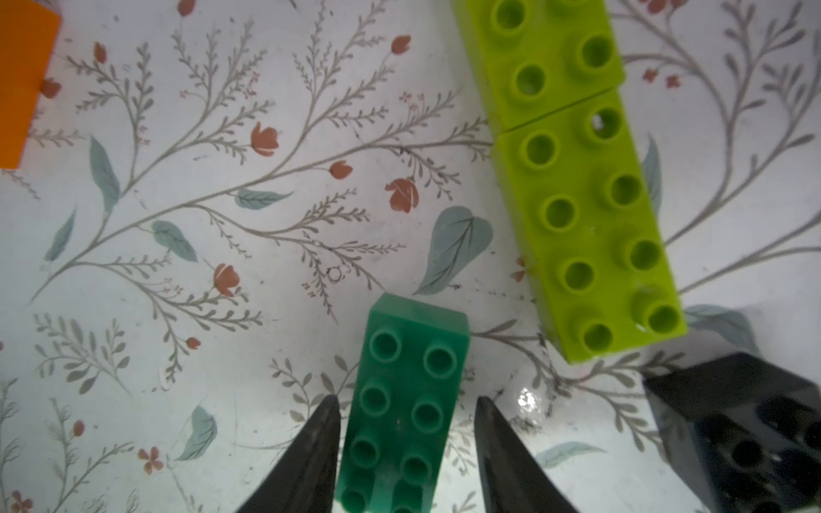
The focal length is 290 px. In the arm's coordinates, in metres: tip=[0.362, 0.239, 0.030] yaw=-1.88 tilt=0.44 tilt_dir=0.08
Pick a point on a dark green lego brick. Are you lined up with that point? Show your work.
Dark green lego brick: at (417, 338)
Where the gripper would land: (409, 414)
Gap right in the image ≈ 0.004 m
Gap up in the image ≈ 0.027 m
Image right, in the arm's axes = (cos(yaw), sin(yaw)) = (cos(-1.88), sin(-1.88)) = (-0.304, -0.953)
Image up, in the arm's axes = (-sin(yaw), cos(yaw)) = (0.953, -0.304)
Move = gap right × image right + gap up × image up = 0.004 × (-0.304, -0.953) + 0.027 × (0.953, -0.304) = (0.025, -0.012) m
Goal = tip + move = (0.362, 0.239) + (0.025, -0.012) = (0.387, 0.227) m
Length of the move = √(0.025² + (-0.012)²) = 0.028 m
Lined up (within 0.02 m)? 0.028 ≥ 0.02, so no
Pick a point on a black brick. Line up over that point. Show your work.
Black brick: at (746, 435)
Where the gripper would land: (409, 414)
Gap right in the image ≈ 0.090 m
Gap up in the image ≈ 0.008 m (as if seen from straight overhead; perspective puts the point's pixel below the landing spot)
Image right, in the arm's axes = (cos(yaw), sin(yaw)) = (cos(-1.88), sin(-1.88)) = (-0.304, -0.953)
Image up, in the arm's axes = (-sin(yaw), cos(yaw)) = (0.953, -0.304)
Move = gap right × image right + gap up × image up = 0.090 × (-0.304, -0.953) + 0.008 × (0.953, -0.304) = (-0.020, -0.088) m
Goal = tip + move = (0.362, 0.239) + (-0.020, -0.088) = (0.342, 0.151) m
Length of the move = √((-0.020)² + (-0.088)²) = 0.090 m
Lined up before moving (within 0.02 m)? 0.090 ≥ 0.02, so no
